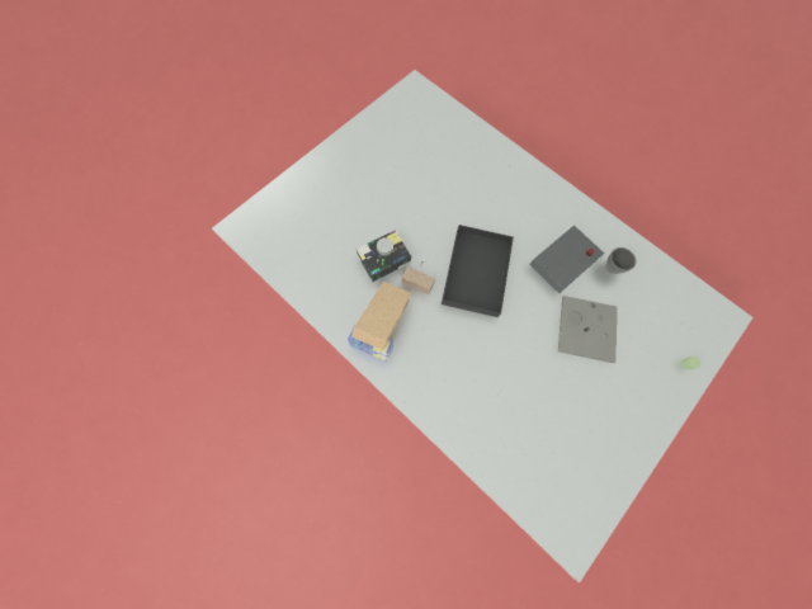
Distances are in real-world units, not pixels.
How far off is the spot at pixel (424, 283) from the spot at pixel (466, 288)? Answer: 0.13 meters
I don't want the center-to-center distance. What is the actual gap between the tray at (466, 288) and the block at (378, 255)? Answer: 0.11 meters
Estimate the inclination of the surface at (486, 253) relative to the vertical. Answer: 90 degrees
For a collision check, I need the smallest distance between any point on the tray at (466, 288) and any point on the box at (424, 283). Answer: 0.03 meters
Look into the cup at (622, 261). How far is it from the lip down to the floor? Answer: 0.05 meters
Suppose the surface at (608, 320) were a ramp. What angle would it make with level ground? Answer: 1 degree
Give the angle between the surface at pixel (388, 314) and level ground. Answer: 27 degrees
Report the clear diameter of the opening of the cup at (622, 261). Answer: 0.06 meters
